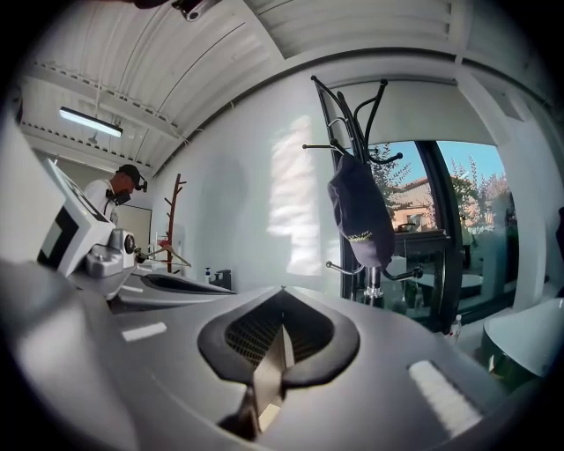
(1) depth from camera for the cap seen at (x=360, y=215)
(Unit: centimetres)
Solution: 24.9
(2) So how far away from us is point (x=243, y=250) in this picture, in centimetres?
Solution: 82.7
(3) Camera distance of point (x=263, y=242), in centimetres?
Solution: 76.8
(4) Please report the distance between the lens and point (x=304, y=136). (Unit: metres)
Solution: 0.746
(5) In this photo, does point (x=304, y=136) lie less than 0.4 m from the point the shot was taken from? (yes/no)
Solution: No.
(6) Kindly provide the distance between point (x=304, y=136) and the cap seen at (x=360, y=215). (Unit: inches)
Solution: 28.7
